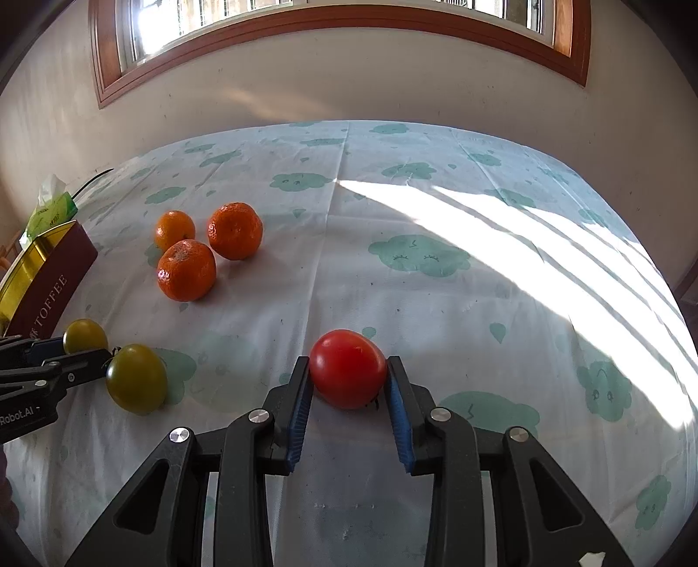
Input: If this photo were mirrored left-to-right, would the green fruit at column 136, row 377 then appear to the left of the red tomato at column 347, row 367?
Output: no
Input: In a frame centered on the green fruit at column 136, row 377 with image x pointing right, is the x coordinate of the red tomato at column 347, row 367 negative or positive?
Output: positive
